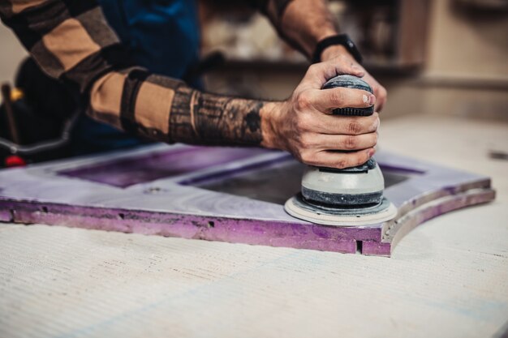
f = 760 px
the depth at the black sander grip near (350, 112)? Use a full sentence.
The black sander grip near (350, 112) appears at a camera distance of 38.1 in.
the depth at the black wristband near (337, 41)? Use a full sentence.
The black wristband near (337, 41) appears at a camera distance of 50.7 in.
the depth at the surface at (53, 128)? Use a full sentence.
The surface at (53, 128) appears at a camera distance of 59.0 in.
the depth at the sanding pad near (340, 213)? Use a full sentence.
The sanding pad near (340, 213) appears at a camera distance of 38.5 in.
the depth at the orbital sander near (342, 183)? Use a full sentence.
The orbital sander near (342, 183) appears at a camera distance of 38.4 in.
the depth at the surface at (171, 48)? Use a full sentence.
The surface at (171, 48) appears at a camera distance of 58.6 in.
